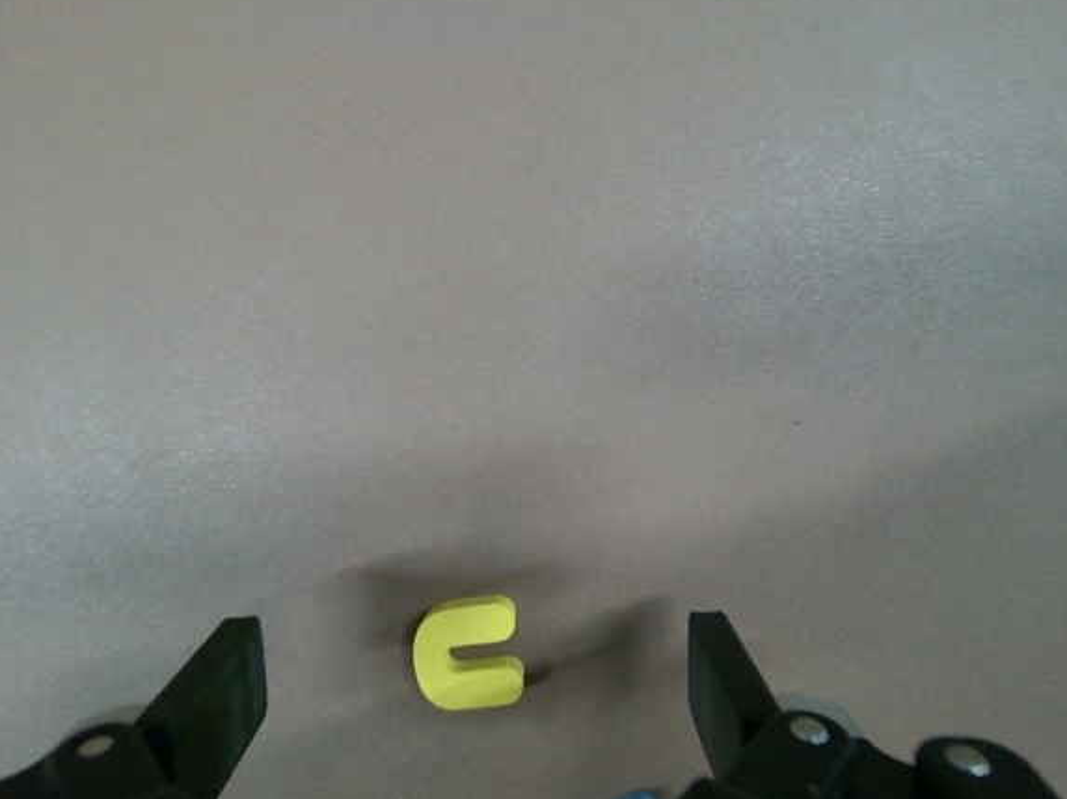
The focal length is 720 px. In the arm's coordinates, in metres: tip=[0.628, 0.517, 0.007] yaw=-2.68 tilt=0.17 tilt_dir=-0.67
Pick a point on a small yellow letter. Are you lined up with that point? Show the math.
Small yellow letter: at (453, 684)
Spot straight below the gripper: (479, 621)
Error right in the picture ≈ -0.006 m
Error up in the picture ≈ -0.014 m
Picture right, in the arm's axes = (cos(yaw), sin(yaw)) = (cos(-2.68), sin(-2.68)) = (-0.895, -0.445)
Picture up, in the arm's axes = (-sin(yaw), cos(yaw)) = (0.445, -0.895)
Move = error right × picture right + error up × picture up = -0.006 × (-0.895, -0.445) + (-0.014) × (0.445, -0.895) = (-0.001, 0.015) m
Goal = tip + move = (0.628, 0.517) + (-0.001, 0.015) = (0.627, 0.532) m
Length of the move = √((-0.001)² + 0.015²) = 0.015 m
Lined up (within 0.02 m)? 0.015 < 0.02, so yes
